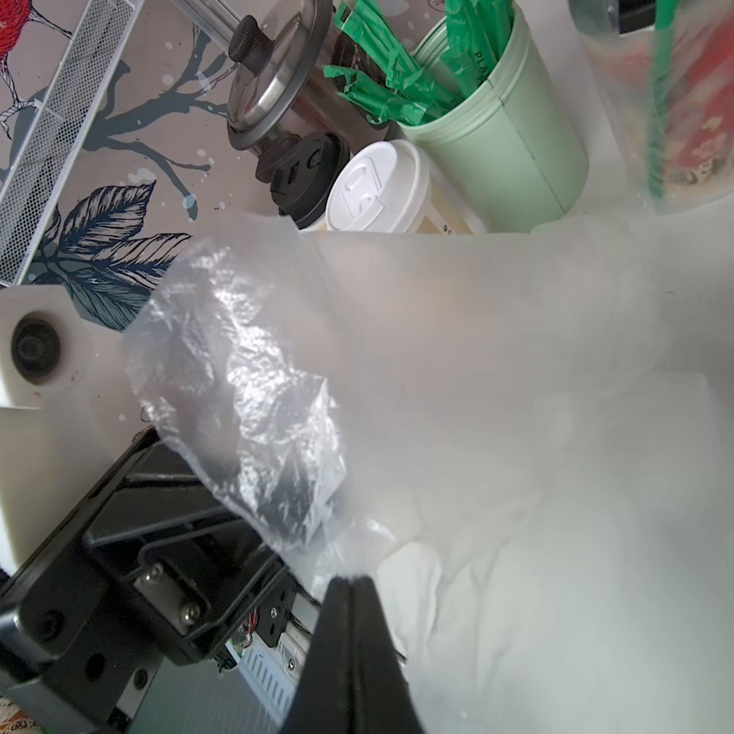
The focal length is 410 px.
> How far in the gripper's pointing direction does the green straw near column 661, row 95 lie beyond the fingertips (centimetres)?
Around 19.3 centimetres.
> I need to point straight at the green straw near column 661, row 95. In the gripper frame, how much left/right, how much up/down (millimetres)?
163 millimetres right; 109 millimetres up.
